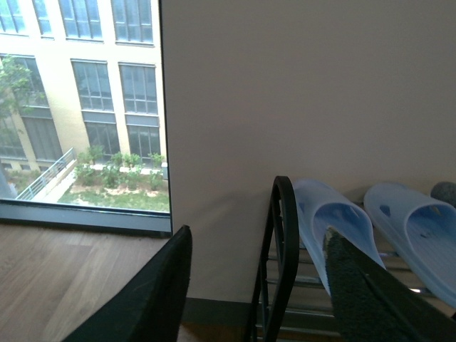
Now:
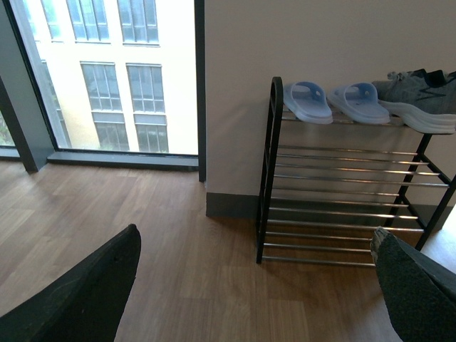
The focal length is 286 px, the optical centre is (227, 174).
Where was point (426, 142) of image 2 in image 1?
hidden
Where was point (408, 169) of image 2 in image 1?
hidden
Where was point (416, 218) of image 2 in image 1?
hidden
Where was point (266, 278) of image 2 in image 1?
hidden
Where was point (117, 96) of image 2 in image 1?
[108, 95]
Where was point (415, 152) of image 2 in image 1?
hidden
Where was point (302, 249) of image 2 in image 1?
hidden
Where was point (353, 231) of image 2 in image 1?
hidden
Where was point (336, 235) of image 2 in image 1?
hidden
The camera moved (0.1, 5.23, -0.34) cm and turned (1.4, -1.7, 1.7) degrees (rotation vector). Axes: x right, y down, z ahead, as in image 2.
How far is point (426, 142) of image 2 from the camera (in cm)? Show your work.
In image 1: hidden, so can't triangulate
Depth by eye ≈ 83.2 cm
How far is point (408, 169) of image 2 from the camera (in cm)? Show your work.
In image 1: hidden, so can't triangulate
Depth by eye ≈ 89.2 cm
